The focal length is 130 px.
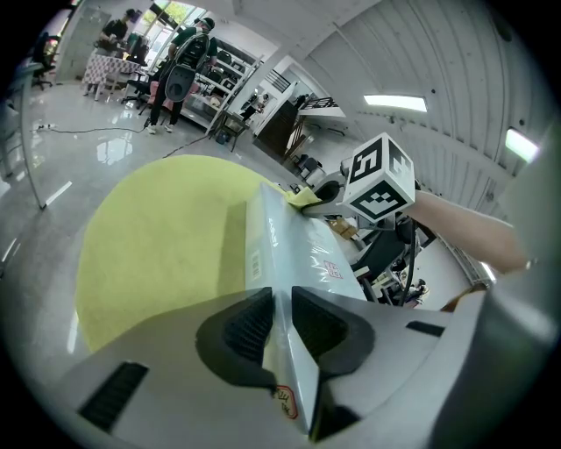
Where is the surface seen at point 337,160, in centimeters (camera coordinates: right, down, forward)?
(207.4, -225.9, 426.0)

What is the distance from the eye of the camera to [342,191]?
203 mm

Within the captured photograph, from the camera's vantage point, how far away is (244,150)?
3.17m

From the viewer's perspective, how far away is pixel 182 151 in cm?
142.0

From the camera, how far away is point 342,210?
0.20m

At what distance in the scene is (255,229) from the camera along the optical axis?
0.592 ft

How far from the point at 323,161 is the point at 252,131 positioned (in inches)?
121.75

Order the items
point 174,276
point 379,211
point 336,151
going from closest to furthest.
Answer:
point 174,276 < point 379,211 < point 336,151

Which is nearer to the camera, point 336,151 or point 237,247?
point 237,247

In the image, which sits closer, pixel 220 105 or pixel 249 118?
pixel 220 105

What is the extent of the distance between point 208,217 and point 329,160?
5.42 meters

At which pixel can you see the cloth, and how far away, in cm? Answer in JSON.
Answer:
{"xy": [300, 199], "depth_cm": 25.6}

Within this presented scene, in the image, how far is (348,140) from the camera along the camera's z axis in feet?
13.42

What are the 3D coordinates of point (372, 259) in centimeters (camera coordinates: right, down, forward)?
(69.8, 26.6, 87.1)

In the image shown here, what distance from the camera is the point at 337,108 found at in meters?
3.34

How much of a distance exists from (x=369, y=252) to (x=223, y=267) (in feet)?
3.29

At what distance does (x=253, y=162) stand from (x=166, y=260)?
11.102 feet

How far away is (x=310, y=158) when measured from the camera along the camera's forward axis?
4291 mm
